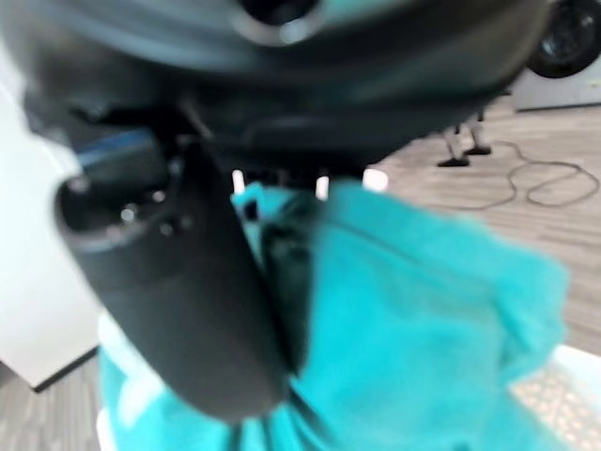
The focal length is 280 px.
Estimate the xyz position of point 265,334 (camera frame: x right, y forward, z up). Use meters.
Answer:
(-0.009, 0.072, -0.025)

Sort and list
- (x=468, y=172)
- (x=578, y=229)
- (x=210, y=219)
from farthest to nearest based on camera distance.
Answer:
(x=468, y=172) → (x=578, y=229) → (x=210, y=219)

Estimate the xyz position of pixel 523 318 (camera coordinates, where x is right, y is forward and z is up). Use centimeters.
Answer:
(6.2, 7.9, -2.3)

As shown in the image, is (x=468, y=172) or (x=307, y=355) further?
(x=468, y=172)

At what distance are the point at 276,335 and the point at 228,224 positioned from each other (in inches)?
1.34

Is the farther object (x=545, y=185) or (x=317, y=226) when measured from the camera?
(x=545, y=185)

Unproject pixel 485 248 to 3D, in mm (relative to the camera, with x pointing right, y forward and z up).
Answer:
(52, 79, -4)

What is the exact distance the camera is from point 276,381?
76 mm

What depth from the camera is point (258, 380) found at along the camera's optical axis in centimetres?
7.3

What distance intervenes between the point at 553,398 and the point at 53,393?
169.0 cm

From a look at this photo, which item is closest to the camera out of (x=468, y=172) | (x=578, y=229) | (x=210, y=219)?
(x=210, y=219)

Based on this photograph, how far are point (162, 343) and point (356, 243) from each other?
2.06 inches

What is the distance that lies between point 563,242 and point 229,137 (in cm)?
117.7

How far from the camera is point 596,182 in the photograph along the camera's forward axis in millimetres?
1054

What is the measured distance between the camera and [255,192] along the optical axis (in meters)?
0.090

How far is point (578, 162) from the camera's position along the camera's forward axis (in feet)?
3.900

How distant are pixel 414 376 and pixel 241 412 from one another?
4.8cm

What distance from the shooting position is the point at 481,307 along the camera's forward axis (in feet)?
0.254

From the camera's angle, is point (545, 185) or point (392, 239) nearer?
point (392, 239)

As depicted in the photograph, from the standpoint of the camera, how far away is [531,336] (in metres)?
0.079

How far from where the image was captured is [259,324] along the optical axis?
0.070 meters

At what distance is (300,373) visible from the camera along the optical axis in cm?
7.8

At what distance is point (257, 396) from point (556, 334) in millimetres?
85
